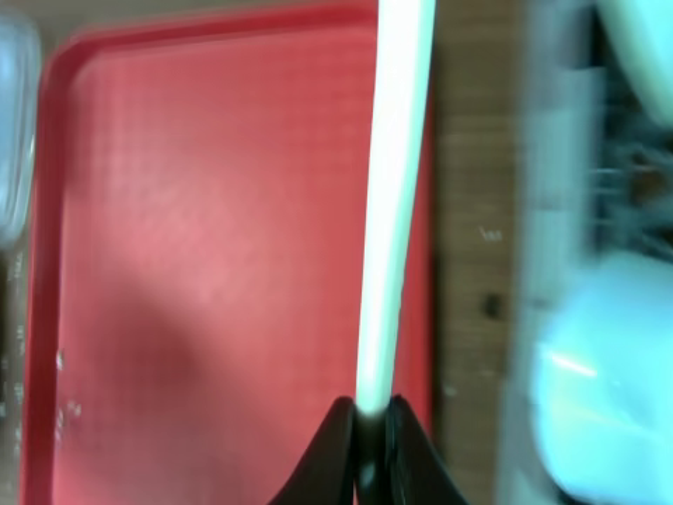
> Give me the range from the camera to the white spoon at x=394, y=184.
3.2 inches
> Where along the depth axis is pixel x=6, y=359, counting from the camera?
14.9 inches
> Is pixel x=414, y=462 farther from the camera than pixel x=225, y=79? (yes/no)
No
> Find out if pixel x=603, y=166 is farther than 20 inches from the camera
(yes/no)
No
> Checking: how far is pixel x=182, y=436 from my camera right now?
13.2 inches
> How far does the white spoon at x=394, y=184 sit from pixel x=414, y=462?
1.8 inches
